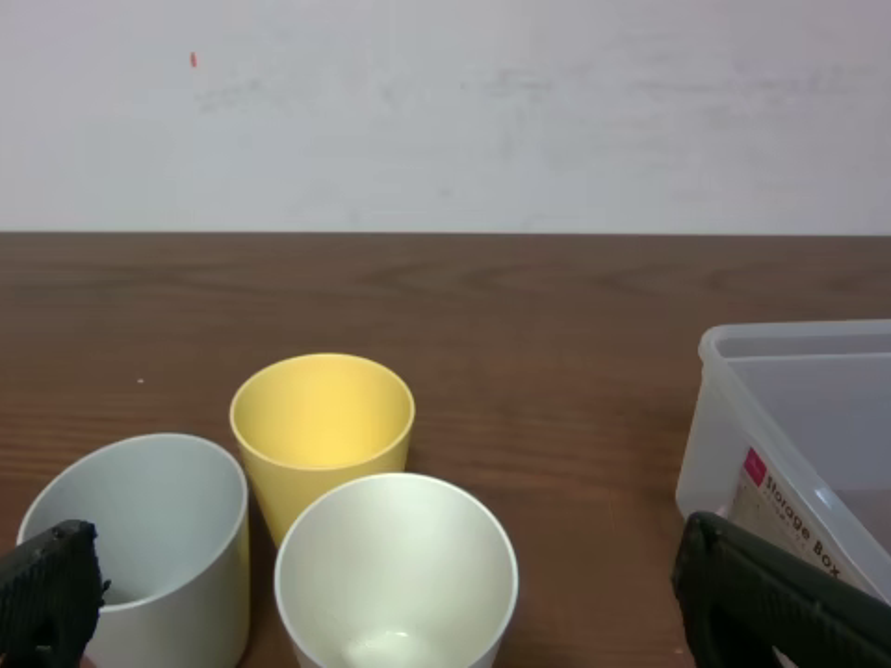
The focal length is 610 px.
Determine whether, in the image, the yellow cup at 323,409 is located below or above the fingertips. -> above
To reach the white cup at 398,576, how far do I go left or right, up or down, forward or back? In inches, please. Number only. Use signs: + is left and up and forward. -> -0.4, -4.6, 3.9
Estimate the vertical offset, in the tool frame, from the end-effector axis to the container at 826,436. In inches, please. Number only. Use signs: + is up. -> -4.1
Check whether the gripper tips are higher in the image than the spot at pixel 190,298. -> no
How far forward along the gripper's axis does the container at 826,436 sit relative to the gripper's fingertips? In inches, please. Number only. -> 6.9
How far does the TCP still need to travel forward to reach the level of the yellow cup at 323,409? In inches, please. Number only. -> 7.0
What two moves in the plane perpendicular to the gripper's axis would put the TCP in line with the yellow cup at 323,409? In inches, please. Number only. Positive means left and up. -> 1.0, -3.5
